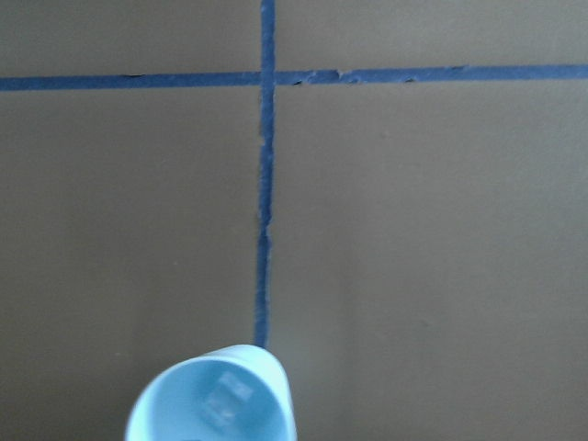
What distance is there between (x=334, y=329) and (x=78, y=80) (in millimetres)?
249

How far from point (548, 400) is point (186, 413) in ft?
0.739

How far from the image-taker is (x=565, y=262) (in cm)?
27.5

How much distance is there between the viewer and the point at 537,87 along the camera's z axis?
0.937ft

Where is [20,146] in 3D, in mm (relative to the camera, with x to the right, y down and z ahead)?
(-194, -51, 299)

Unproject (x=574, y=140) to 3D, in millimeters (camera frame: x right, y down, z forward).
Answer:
(186, -53, 281)

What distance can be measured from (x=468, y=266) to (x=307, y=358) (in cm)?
12.1

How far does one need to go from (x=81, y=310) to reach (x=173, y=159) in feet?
0.391

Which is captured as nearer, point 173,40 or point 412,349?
point 412,349

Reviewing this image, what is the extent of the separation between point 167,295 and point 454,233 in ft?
0.639

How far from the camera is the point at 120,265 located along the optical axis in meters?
0.288

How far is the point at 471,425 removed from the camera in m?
0.268

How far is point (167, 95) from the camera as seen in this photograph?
298mm

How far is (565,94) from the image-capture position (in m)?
0.284

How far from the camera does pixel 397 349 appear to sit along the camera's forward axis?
0.901ft

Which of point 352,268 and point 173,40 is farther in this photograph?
point 173,40

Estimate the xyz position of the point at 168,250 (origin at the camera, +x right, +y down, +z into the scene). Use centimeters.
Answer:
(-8.6, 2.1, 28.7)

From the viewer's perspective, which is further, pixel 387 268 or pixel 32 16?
pixel 32 16

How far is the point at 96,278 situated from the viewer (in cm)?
28.8

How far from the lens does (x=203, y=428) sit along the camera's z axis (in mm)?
261

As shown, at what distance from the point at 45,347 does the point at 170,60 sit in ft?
0.705
